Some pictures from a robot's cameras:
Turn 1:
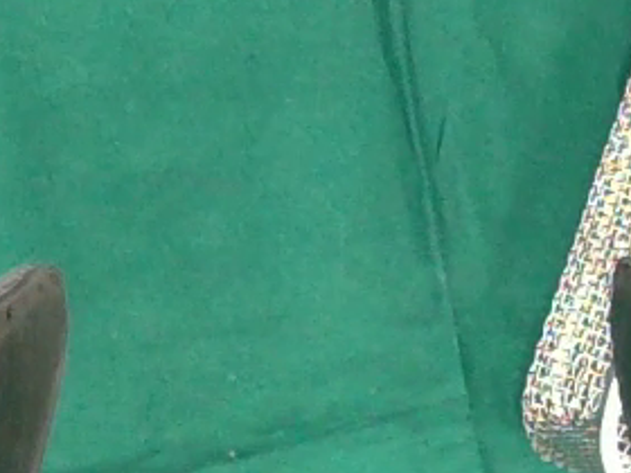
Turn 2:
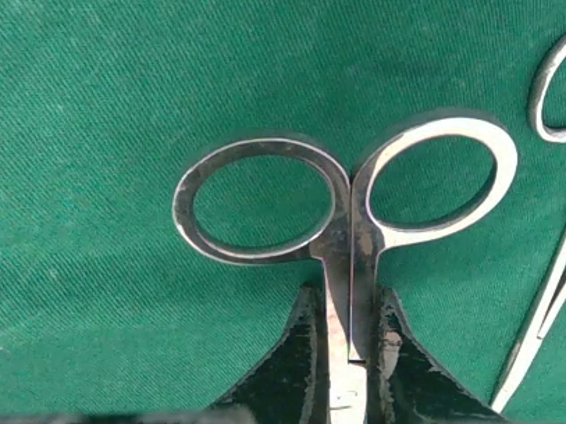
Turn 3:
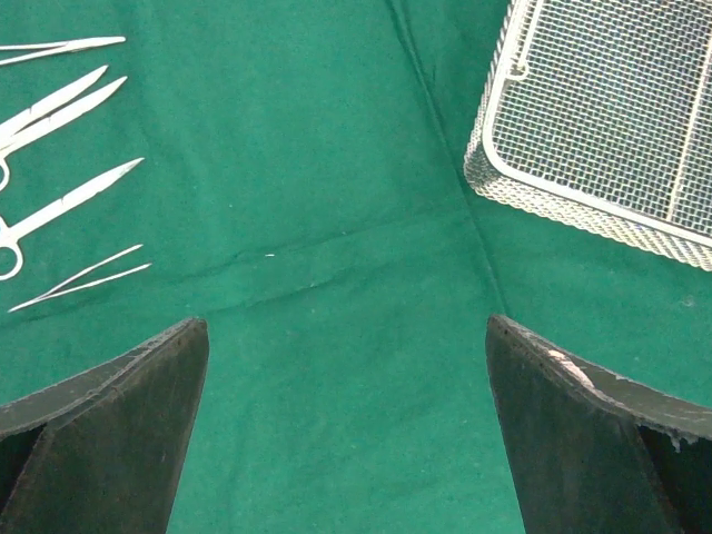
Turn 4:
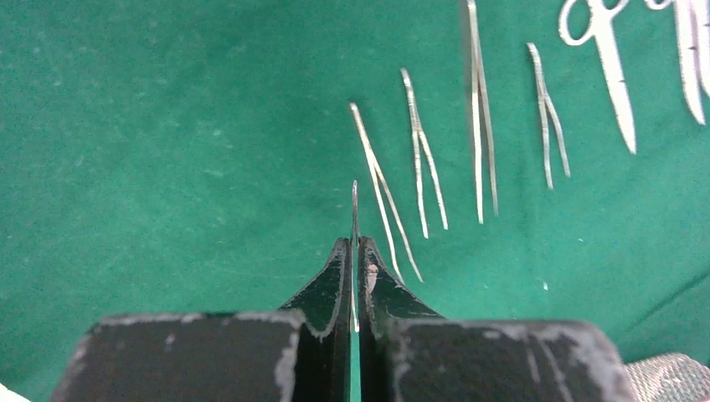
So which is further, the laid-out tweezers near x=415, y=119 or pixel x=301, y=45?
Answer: It's the laid-out tweezers near x=415, y=119.
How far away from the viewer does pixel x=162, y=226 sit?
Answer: 16.7 cm, roughly.
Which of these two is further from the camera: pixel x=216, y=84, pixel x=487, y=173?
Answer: Pixel x=487, y=173, I'd say.
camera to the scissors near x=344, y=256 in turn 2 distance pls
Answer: 12.7 cm, roughly.
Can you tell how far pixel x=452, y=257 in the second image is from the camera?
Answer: 15.1 cm, roughly.
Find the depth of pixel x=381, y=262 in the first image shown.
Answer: Roughly 37.1 cm.
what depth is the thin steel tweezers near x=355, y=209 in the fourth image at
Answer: Depth: 19.8 cm.
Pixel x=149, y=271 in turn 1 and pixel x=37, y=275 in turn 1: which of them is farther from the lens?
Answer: Pixel x=149, y=271 in turn 1 is further away.
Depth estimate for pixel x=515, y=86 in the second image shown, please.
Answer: About 12.5 cm.
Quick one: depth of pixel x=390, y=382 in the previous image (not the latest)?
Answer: About 34.1 cm.
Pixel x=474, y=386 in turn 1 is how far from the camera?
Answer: I'd say 38.1 cm.
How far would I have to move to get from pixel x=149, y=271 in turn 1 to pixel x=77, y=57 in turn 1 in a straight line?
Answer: Looks like 7.9 cm.
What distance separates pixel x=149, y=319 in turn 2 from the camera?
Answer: Close to 13.9 cm.
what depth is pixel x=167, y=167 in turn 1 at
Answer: 34.7 cm from the camera.
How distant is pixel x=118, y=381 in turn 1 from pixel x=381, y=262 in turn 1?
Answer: Close to 10.5 cm.
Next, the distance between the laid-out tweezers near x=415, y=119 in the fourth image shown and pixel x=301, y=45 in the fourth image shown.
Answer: ~6.9 cm
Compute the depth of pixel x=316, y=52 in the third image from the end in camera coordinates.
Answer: It's about 11.1 cm away.
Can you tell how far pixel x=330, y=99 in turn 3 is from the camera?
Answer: Maybe 36.5 cm.
